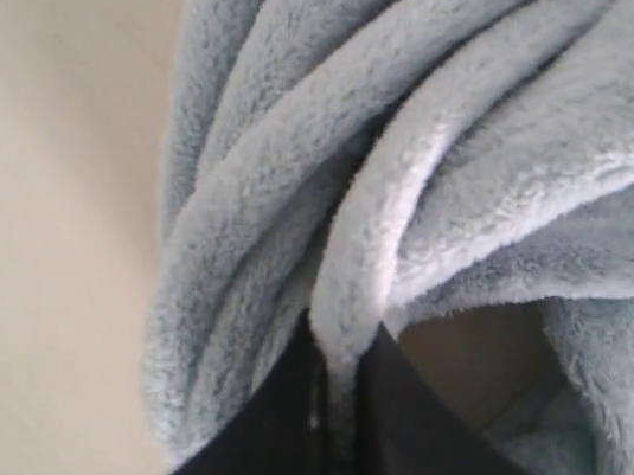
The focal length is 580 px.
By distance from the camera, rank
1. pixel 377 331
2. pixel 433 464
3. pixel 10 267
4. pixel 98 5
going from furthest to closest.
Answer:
pixel 10 267
pixel 98 5
pixel 377 331
pixel 433 464

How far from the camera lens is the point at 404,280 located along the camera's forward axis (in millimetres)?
106

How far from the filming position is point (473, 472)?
6.6cm

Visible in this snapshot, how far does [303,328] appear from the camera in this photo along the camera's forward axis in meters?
0.107

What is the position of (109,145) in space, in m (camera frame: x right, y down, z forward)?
(-0.073, -0.033, 0.208)

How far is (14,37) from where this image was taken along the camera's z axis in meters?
0.212

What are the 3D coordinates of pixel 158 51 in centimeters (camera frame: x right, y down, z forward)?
(-5.3, -6.2, 19.3)

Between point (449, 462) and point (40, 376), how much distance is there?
0.216 meters

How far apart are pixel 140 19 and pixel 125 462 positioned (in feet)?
0.538

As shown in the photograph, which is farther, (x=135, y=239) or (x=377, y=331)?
(x=135, y=239)

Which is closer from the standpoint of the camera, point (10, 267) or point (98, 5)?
point (98, 5)

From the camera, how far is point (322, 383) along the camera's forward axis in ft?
0.296

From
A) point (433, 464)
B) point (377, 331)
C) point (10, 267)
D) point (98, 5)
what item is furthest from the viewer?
point (10, 267)

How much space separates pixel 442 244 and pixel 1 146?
190 millimetres

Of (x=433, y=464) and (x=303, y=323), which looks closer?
(x=433, y=464)

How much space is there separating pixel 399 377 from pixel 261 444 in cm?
2.5

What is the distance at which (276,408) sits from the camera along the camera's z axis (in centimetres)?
8.2

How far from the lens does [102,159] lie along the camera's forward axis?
0.210 meters

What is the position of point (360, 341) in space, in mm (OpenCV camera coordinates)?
(7, 17, 99)

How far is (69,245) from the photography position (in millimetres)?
224

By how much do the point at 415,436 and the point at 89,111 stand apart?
17.6cm

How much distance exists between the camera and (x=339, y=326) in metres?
0.102
